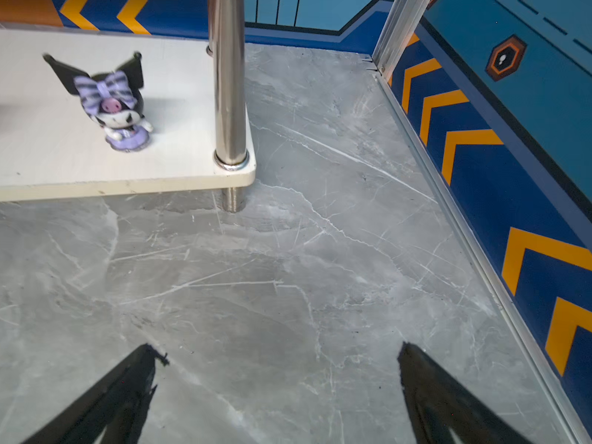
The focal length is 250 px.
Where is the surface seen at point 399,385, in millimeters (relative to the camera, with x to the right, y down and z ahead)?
(85, 127, 218)

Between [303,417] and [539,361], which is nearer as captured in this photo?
[303,417]

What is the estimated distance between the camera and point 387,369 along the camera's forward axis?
0.731ft

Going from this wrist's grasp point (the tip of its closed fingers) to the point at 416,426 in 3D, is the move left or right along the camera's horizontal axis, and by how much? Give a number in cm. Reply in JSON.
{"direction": "right", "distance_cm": 4.9}

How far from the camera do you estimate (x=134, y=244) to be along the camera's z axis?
222 mm

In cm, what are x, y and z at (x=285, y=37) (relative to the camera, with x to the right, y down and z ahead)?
(-2.1, -33.5, 47.1)

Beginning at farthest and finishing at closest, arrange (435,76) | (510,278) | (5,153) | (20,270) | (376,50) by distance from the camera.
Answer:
(376,50) > (435,76) > (510,278) > (20,270) > (5,153)

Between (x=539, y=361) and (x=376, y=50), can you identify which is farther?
(x=376, y=50)

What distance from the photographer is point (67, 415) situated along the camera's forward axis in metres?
0.06

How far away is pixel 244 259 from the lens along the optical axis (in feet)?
0.79

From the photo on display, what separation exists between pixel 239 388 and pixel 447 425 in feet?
0.52

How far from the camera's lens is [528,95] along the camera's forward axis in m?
0.31

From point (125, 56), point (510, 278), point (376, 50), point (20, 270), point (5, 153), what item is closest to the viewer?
point (5, 153)

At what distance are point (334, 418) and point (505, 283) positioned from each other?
0.956 feet

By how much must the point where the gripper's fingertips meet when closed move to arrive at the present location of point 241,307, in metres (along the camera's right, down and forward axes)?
(-0.040, 0.022, 0.123)

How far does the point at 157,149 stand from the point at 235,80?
0.314 ft

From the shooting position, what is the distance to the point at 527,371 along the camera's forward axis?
25.0 cm

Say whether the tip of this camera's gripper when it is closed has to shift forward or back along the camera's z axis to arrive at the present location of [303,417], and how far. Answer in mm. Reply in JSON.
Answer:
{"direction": "forward", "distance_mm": 97}

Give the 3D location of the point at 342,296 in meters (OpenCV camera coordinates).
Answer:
(0.043, 0.066, 0.244)

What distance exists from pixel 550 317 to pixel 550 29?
298 mm

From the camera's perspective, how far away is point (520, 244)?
1.082 feet

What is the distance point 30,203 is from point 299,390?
0.29 m

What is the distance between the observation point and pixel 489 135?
0.36 meters

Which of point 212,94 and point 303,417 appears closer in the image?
point 303,417

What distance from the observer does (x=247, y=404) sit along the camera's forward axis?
188mm

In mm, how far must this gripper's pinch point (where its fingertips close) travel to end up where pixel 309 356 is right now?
132

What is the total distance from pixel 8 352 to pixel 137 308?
8.6 centimetres
